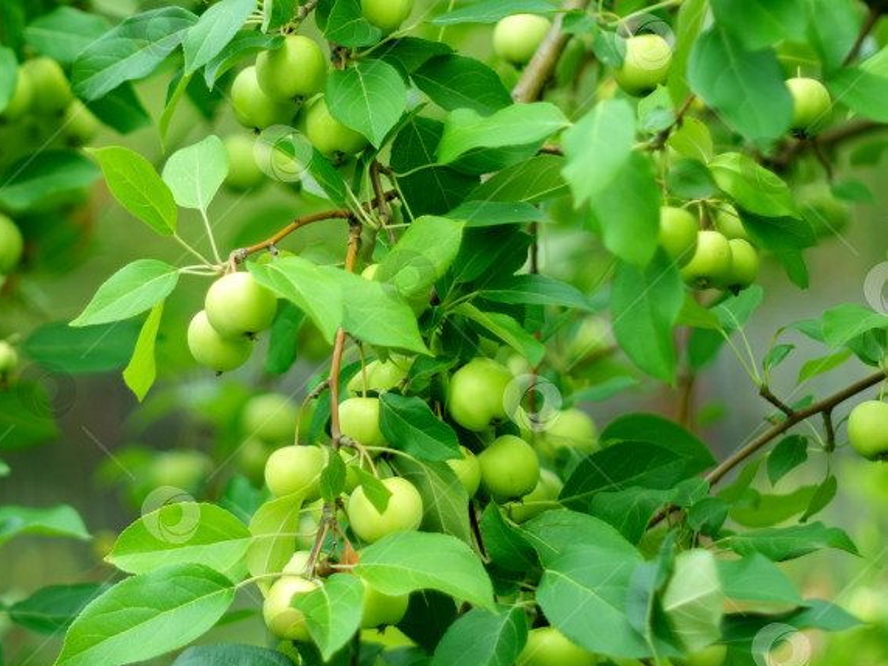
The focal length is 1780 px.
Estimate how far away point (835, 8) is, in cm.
64.6
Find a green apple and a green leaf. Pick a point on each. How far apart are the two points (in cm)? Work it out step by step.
Green apple: at (555, 663), depth ≈ 66.6 cm
Green leaf: at (146, 618), depth ≈ 62.8 cm
Offset across the image ≈ 15.2 cm
Depth offset = 66.6 − 62.8 = 3.8 cm
Distance = √(offset across the image² + depth offset²) = √(15.2² + 3.8²) = 15.7 cm
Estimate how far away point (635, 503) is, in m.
0.694
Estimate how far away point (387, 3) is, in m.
0.695
